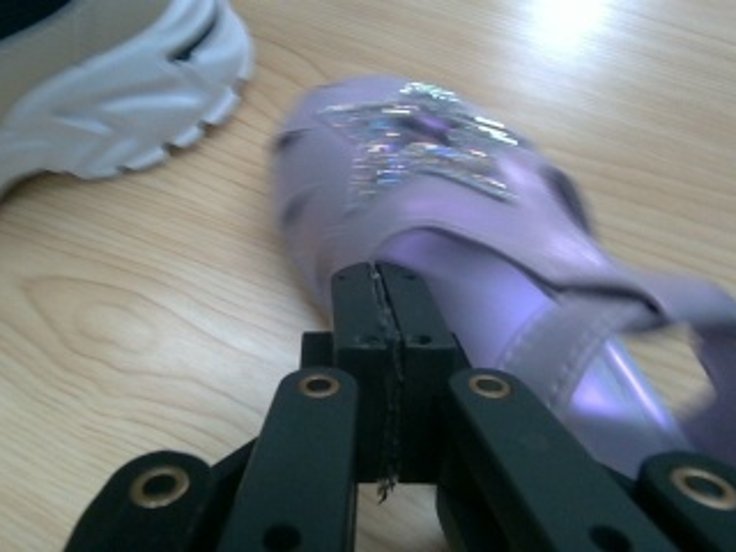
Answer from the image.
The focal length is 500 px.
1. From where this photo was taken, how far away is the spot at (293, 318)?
The spot at (293, 318) has a depth from the camera of 143 millimeters.
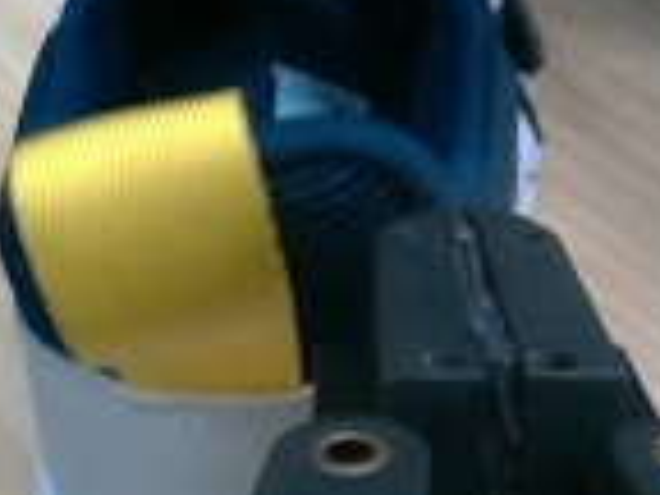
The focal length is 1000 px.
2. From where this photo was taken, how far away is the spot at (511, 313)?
The spot at (511, 313) has a depth from the camera of 83 millimeters.
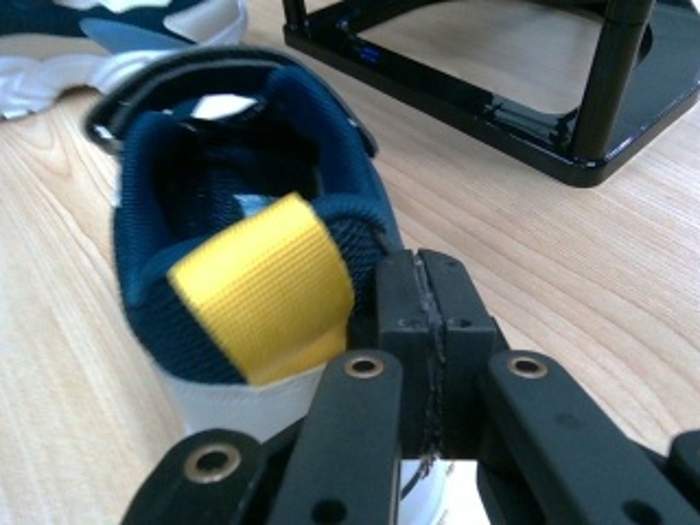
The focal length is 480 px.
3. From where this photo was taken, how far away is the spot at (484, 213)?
The spot at (484, 213) has a depth from the camera of 225 millimeters.
